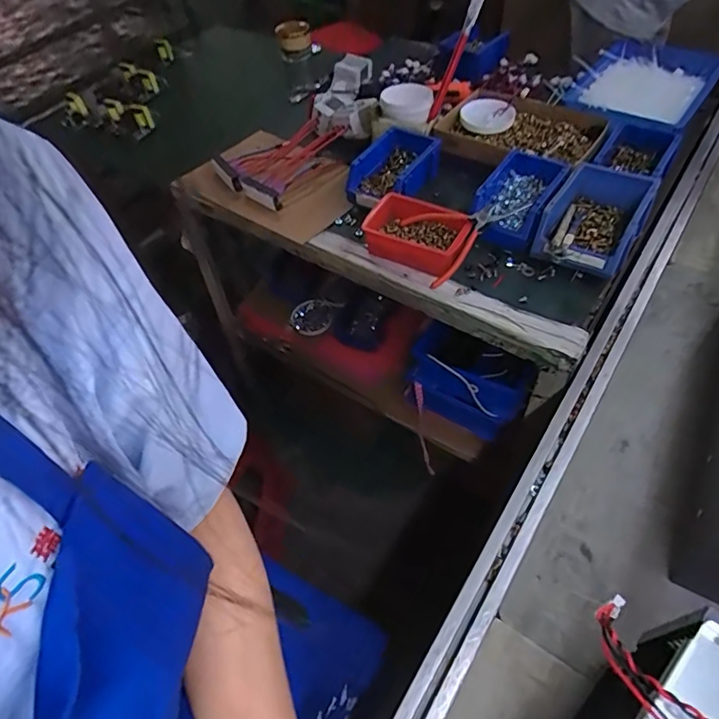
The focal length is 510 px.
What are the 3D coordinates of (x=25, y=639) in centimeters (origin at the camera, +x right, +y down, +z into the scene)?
(-12.6, 10.6, 19.2)

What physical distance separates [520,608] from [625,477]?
20.2cm

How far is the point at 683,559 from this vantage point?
0.51 m

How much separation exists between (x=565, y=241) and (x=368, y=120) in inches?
17.46

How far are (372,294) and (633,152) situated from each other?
575 mm

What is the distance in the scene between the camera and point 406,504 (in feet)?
4.32

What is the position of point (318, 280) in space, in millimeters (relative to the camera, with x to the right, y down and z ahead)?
(-98, -190, 1222)

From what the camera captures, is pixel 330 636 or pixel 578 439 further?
pixel 578 439

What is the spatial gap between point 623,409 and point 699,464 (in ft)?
0.38

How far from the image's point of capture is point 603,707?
0.46m

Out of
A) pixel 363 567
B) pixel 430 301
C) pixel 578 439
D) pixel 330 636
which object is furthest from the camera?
pixel 363 567

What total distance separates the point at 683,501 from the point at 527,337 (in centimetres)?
26.0

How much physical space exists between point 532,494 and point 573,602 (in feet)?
0.41

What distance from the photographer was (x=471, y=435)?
0.97 m

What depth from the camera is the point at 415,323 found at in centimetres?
109.8

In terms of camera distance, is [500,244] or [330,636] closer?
[330,636]

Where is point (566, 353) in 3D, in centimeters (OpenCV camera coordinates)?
(26.8, -0.8, 65.8)

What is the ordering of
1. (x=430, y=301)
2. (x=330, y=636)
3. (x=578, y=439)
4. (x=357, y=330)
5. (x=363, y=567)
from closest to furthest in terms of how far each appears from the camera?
(x=330, y=636)
(x=578, y=439)
(x=430, y=301)
(x=357, y=330)
(x=363, y=567)

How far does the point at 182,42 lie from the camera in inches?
59.70

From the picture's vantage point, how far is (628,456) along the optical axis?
2.001 ft

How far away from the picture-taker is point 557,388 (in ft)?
2.32

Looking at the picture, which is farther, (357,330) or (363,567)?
(363,567)

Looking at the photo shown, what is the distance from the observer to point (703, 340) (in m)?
0.68
